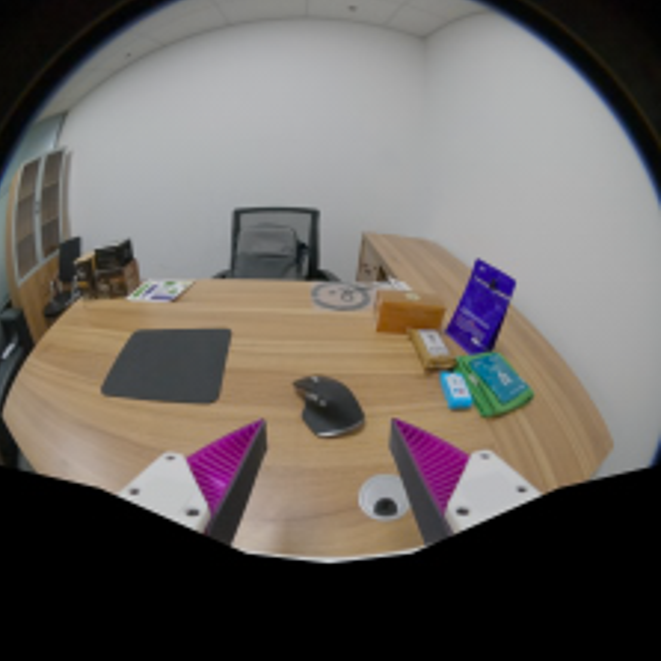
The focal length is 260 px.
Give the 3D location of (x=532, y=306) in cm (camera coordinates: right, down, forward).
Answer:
(72.8, -8.3, 72.1)

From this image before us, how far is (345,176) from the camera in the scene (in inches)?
61.23

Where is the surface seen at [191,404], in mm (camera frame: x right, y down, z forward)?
(-220, 118, 356)

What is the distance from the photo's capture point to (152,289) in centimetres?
66.6

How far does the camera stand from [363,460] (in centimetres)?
31.4

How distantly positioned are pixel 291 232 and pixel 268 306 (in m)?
0.58

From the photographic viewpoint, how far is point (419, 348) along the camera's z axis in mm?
503

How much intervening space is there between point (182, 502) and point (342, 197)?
1.86 m

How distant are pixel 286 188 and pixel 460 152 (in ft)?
3.81

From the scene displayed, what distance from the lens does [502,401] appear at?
1.230 feet

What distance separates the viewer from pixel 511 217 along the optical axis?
0.78m

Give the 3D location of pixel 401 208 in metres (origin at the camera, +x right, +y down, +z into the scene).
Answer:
(0.519, -0.883, 1.694)

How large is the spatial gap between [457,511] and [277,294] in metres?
0.67

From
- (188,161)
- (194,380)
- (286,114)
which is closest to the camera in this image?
(194,380)

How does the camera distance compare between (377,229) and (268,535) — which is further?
(377,229)

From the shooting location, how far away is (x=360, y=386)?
0.43 meters

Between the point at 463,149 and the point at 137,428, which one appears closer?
the point at 137,428

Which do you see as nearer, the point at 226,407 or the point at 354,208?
the point at 226,407

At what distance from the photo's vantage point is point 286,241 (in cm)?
107.5

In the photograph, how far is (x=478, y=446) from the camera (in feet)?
1.08

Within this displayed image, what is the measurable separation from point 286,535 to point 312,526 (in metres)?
0.03

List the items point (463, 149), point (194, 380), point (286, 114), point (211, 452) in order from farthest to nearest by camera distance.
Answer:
point (286, 114) → point (463, 149) → point (194, 380) → point (211, 452)

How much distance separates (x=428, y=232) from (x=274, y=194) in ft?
3.55
